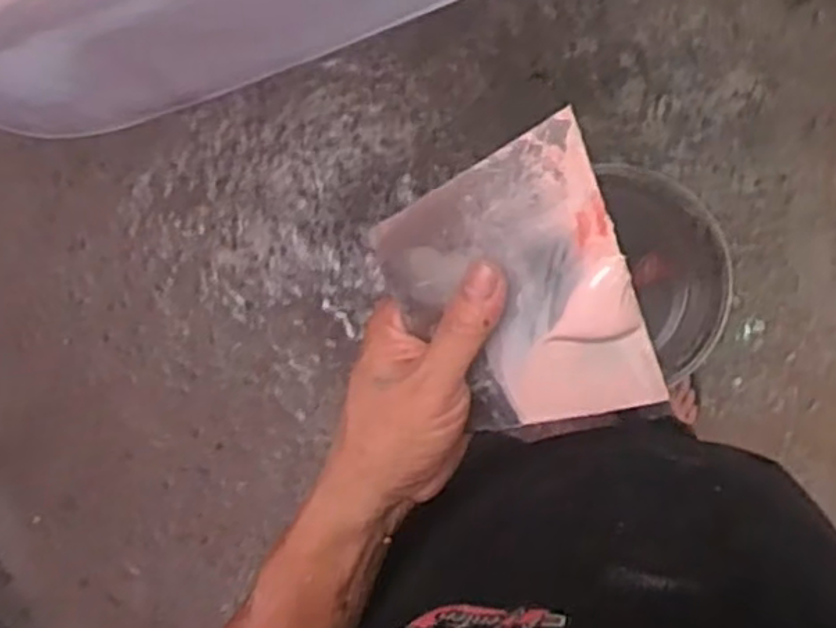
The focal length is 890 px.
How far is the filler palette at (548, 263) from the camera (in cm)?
39.1
